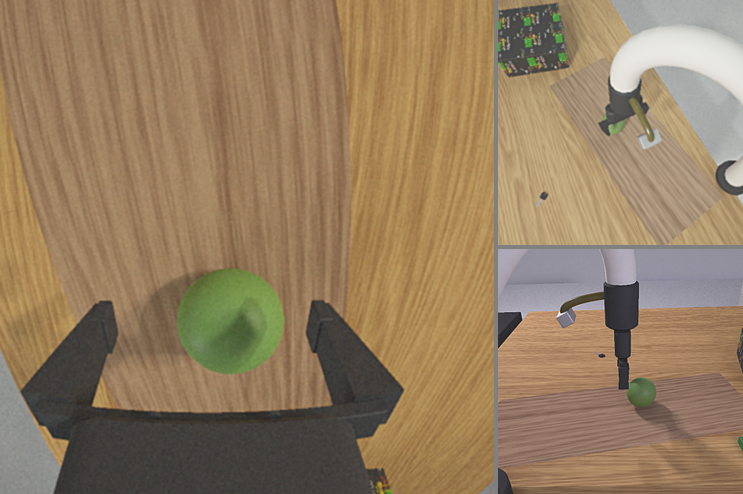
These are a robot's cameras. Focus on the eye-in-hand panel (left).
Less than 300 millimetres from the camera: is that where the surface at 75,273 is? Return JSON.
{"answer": true}
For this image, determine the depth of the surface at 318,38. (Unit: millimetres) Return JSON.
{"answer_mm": 173}
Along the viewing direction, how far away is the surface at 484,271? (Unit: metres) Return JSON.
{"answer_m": 0.258}
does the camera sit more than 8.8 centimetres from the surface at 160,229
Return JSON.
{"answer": true}
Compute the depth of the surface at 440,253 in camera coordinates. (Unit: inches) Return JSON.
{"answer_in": 9.6}
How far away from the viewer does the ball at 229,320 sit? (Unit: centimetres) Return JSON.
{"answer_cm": 18.0}
